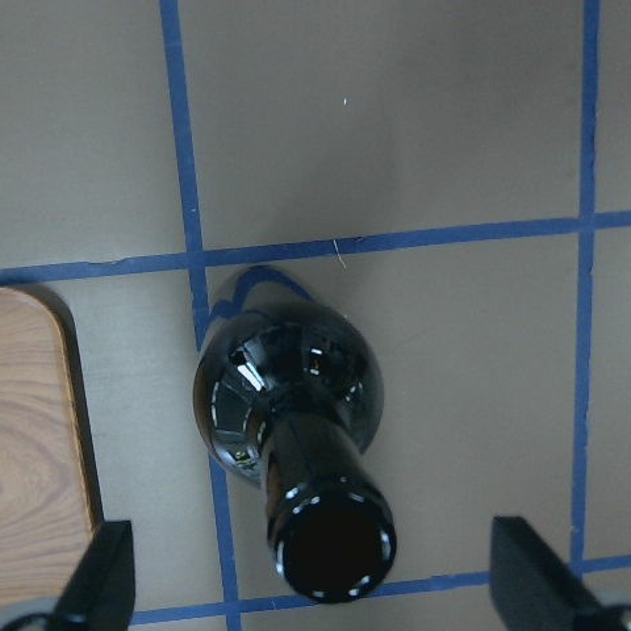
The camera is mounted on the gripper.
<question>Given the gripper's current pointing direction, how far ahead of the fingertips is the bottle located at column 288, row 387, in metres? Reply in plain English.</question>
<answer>In the gripper's forward direction, the gap from the tips to the bottle located at column 288, row 387 measures 0.044 metres.</answer>
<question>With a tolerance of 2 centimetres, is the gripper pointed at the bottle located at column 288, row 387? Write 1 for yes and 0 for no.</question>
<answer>0</answer>
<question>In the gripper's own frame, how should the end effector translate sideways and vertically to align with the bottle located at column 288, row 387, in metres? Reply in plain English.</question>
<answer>In the end effector's frame, pointing the fingers straight at the bottle located at column 288, row 387 calls for a shift of 0.003 metres to the left and 0.030 metres up.</answer>
